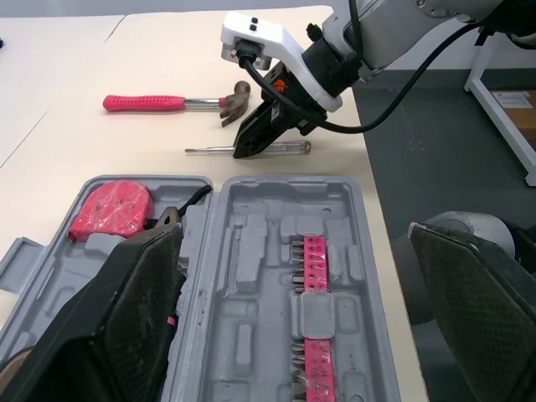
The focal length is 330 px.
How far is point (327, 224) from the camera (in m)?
0.268
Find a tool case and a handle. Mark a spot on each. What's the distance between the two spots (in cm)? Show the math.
Tool case: pixel (243, 311), depth ~ 22.3 cm
Handle: pixel (153, 102), depth ~ 39.3 cm
Gap across the image ~ 23.0 cm
Depth gap = 39.3 - 22.3 = 17.0 cm
Distance = sqrt(gap across the image**2 + depth gap**2) = sqrt(23.0**2 + 17.0**2) = 28.6 cm
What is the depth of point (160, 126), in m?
0.380
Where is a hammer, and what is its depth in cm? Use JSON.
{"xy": [233, 105], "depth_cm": 38.1}
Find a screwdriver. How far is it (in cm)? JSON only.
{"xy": [286, 146], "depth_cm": 34.3}
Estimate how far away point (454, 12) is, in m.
0.229
